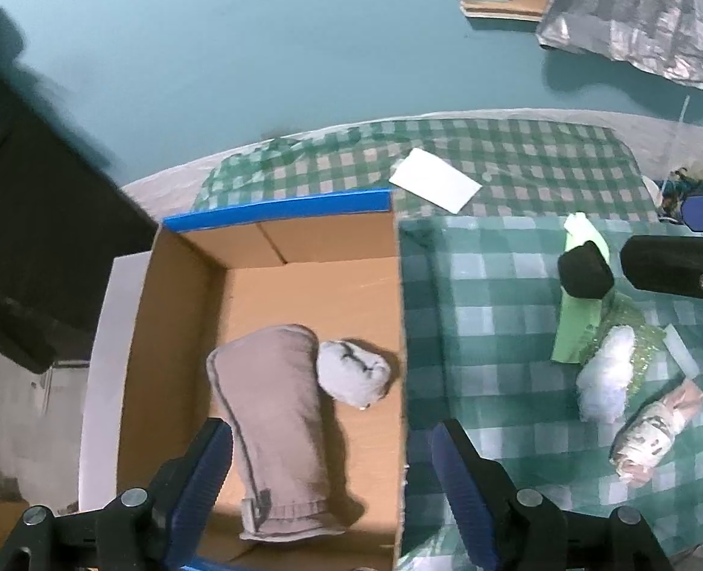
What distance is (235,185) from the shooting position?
2.955ft

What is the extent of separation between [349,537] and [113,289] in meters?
0.427

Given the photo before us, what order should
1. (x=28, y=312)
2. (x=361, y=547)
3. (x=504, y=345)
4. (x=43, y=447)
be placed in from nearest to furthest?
(x=361, y=547) < (x=504, y=345) < (x=28, y=312) < (x=43, y=447)

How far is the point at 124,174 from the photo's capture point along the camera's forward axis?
907mm

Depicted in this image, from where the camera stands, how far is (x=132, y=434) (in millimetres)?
250

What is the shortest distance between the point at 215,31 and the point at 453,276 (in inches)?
26.10

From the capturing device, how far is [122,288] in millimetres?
431

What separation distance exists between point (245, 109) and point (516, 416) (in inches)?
32.65

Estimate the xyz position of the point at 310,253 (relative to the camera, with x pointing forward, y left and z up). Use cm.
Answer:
(37.5, 4.1, 3.3)

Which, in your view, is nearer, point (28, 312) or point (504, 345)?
point (504, 345)

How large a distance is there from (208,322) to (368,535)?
27.5 centimetres

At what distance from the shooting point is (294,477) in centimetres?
25.7

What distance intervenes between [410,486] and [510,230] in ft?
0.907

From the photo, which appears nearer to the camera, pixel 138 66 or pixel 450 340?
pixel 450 340

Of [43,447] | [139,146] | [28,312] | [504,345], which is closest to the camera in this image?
[504,345]

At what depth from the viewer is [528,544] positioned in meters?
0.056

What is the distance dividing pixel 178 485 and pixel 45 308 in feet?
2.847

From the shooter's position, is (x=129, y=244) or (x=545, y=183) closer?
(x=545, y=183)

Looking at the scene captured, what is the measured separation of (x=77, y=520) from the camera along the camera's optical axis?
0.057 metres

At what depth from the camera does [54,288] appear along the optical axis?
0.671 metres

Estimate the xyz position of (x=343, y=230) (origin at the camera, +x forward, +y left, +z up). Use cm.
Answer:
(33.7, 0.7, 5.0)

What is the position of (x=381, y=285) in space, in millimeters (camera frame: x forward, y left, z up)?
(368, -30, 0)

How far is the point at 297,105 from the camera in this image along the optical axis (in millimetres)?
799
